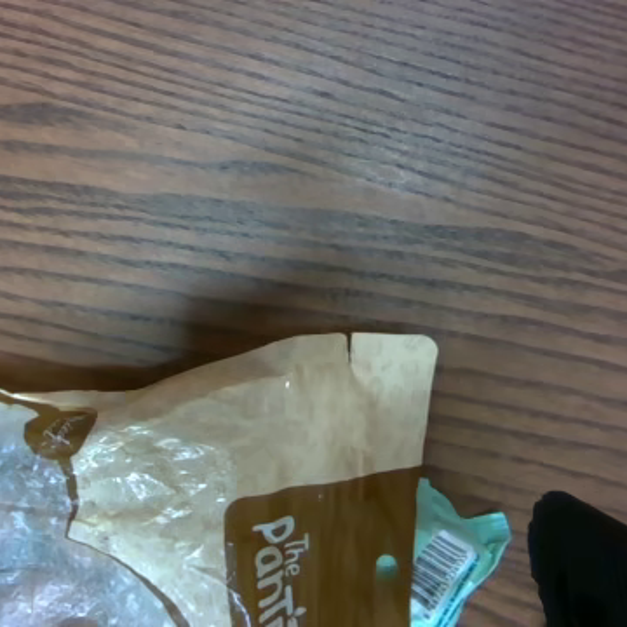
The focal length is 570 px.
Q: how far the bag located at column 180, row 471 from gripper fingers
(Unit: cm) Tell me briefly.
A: I estimate 6.7 cm.
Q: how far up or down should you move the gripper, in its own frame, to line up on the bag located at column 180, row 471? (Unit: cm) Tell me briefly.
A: Move 3.5 cm down.
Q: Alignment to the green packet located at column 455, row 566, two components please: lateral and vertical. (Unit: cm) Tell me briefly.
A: Roughly 6.5 cm right and 8.4 cm down.
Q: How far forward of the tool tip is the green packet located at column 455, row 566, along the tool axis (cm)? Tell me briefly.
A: Approx. 6.3 cm.
